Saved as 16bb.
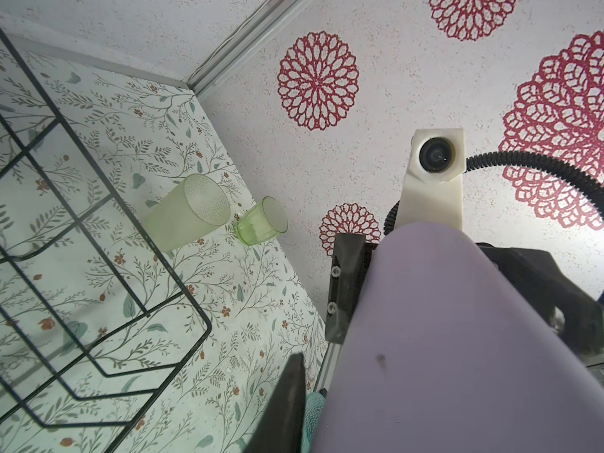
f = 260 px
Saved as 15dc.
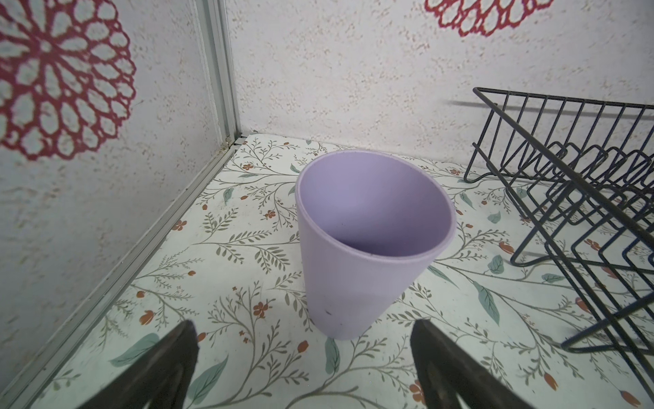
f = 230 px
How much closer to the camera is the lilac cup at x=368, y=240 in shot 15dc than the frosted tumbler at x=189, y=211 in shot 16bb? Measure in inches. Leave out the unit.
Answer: 5.8
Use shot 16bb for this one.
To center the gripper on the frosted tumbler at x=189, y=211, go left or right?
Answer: left
